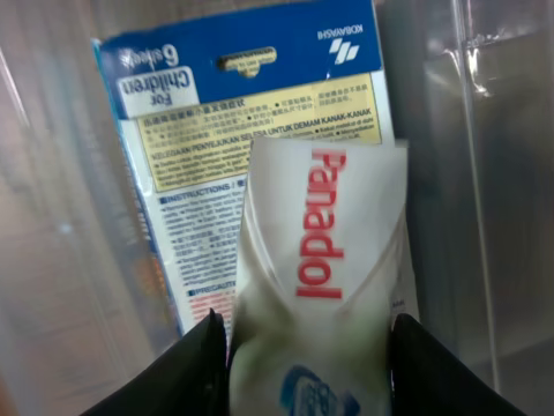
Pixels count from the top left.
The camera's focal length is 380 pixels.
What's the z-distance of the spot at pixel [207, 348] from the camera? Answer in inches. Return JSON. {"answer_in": 3.2}
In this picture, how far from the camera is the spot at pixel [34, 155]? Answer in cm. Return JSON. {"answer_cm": 16.5}
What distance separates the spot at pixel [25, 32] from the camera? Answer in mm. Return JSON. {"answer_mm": 155}
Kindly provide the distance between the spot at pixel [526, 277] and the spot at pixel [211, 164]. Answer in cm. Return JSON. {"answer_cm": 18.1}
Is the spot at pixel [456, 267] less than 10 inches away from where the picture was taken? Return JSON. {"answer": true}
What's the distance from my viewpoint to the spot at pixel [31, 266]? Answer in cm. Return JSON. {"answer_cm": 17.5}
